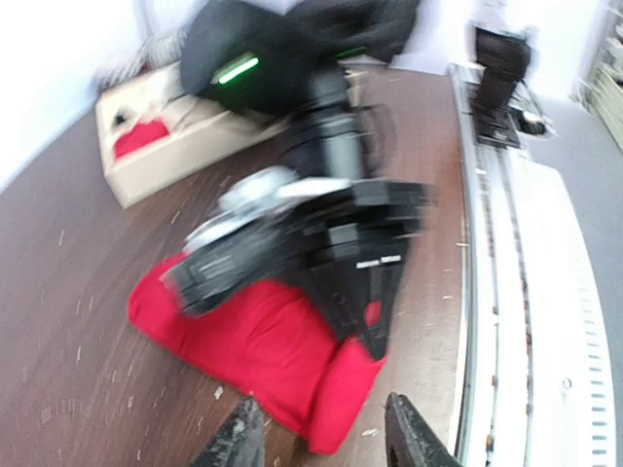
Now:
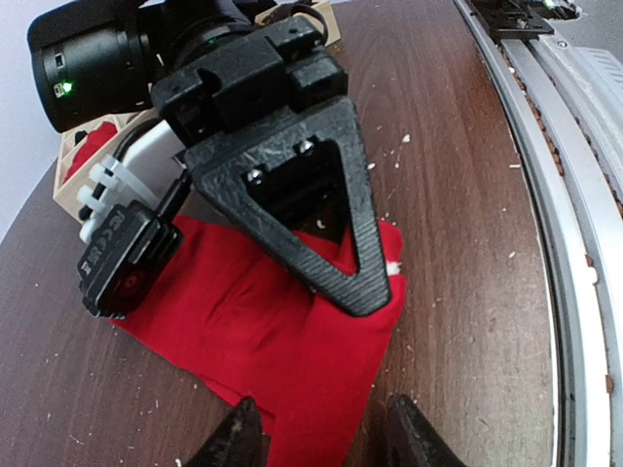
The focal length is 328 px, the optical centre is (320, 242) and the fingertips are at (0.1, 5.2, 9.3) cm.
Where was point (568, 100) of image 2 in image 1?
[512, 204]
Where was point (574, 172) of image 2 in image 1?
[498, 256]
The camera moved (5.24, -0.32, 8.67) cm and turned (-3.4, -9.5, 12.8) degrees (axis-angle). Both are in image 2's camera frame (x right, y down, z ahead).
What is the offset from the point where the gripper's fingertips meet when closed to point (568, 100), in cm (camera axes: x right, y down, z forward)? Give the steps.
In image 1: (512, 204)
Lens distortion: too large to triangulate
Depth by eye ≈ 17.2 cm
Right of the camera ≈ 17.6 cm
Down from the camera ≈ -10.1 cm
From the fingertips = (right, down, depth) - fingertips = (17.6, -10.1, 17.2) - (0.1, 5.2, 9.3) = (17.5, -15.3, 7.9) cm
Between the fingers? no
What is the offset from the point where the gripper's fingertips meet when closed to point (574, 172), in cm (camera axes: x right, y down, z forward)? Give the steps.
In image 1: (498, 256)
Lens distortion: too large to triangulate
Depth by eye ≈ 14.0 cm
Right of the camera ≈ 14.0 cm
Down from the camera ≈ -3.8 cm
From the fingertips = (right, down, depth) - fingertips = (14.0, -3.8, 14.0) - (0.1, 5.2, 9.3) = (13.9, -9.0, 4.7) cm
Between the fingers? no
